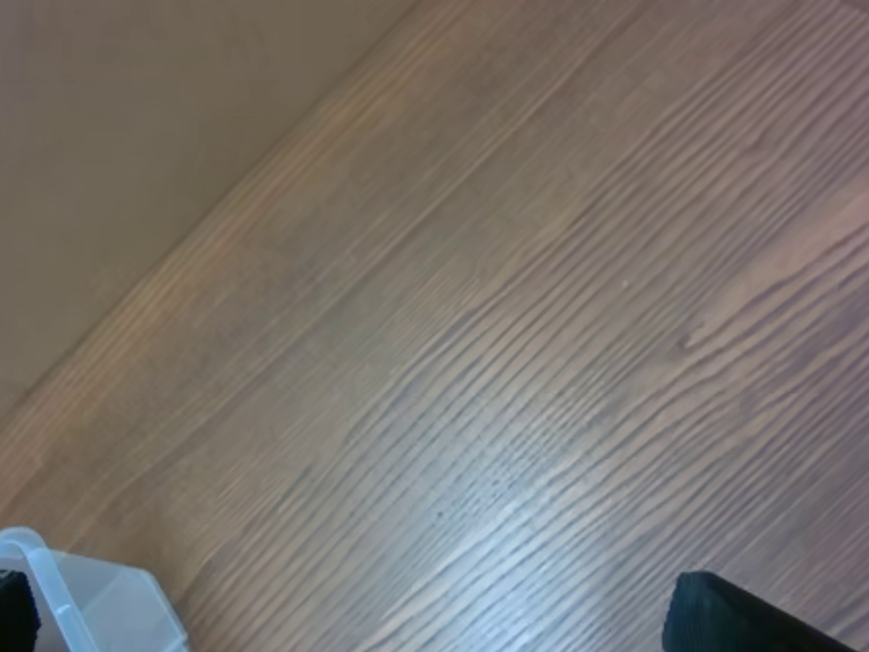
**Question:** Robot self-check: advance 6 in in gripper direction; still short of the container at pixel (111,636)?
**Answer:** yes

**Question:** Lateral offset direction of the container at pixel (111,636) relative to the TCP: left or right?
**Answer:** left

